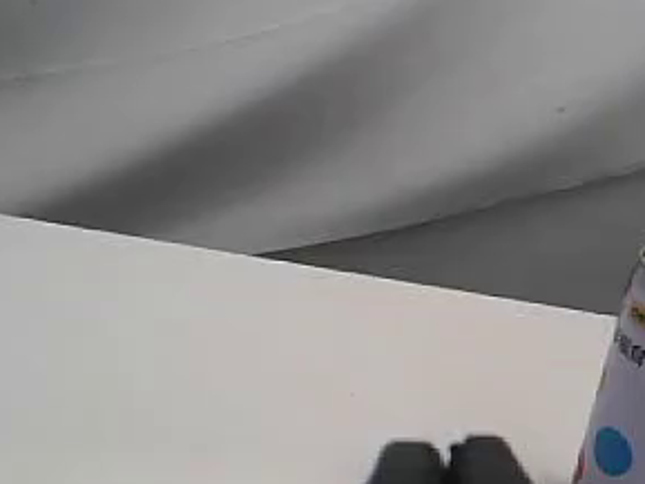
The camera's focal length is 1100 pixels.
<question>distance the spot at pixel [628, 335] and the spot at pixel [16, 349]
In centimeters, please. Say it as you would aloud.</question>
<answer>Thirty-one centimetres.</answer>
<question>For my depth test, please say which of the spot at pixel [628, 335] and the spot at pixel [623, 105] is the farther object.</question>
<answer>The spot at pixel [623, 105].</answer>
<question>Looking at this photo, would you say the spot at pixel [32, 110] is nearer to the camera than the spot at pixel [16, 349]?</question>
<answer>No.</answer>
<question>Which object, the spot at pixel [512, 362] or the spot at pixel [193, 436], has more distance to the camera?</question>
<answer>The spot at pixel [512, 362].</answer>
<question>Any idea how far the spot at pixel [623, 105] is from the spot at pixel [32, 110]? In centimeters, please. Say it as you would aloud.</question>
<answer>Fifty centimetres.</answer>
